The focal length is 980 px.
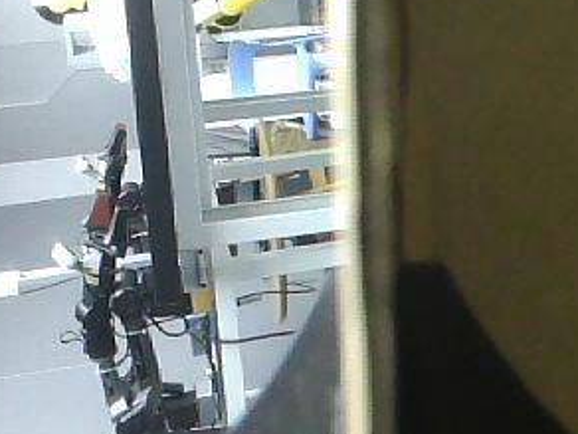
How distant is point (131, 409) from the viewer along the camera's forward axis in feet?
7.223

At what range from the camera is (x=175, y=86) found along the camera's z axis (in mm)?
1793

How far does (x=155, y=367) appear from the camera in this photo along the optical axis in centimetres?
220.9

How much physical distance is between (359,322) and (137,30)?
1688mm

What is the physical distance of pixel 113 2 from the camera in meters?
2.500

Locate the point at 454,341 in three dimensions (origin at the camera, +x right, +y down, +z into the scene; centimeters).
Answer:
(1.6, 1.2, 9.7)

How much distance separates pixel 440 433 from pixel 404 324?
20mm

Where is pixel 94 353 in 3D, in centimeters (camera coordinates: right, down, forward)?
(-38.8, 26.9, 208.6)

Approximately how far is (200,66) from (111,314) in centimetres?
55.1

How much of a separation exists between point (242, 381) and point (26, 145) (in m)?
4.326

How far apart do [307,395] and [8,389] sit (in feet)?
15.440

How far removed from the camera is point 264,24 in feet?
17.765

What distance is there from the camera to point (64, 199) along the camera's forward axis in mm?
6230

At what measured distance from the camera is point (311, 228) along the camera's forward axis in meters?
1.976

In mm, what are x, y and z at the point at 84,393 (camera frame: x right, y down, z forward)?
(-881, 752, 4544)

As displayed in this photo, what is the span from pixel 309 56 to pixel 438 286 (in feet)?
16.149

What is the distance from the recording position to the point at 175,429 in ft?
7.654

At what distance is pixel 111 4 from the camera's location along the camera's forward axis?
8.258 feet
